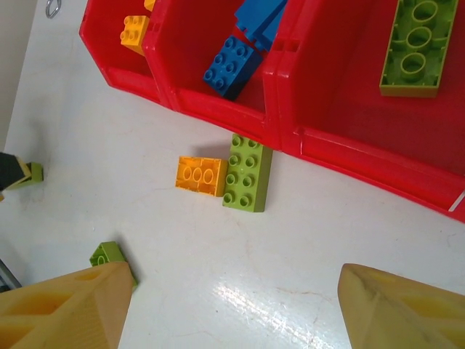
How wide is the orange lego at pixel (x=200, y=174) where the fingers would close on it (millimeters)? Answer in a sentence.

The width of the orange lego at pixel (x=200, y=174) is 31 millimeters.

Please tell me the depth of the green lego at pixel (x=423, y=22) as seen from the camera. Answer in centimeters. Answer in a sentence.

The camera sees the green lego at pixel (x=423, y=22) at a depth of 17.2 centimeters.

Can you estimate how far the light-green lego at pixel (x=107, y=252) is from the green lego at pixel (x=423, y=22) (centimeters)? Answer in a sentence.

The distance separating the green lego at pixel (x=423, y=22) and the light-green lego at pixel (x=107, y=252) is roughly 35.1 centimeters.

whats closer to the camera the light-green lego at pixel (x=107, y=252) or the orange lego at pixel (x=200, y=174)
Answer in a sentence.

For the light-green lego at pixel (x=107, y=252) versus the orange lego at pixel (x=200, y=174), closer to the camera is the orange lego.

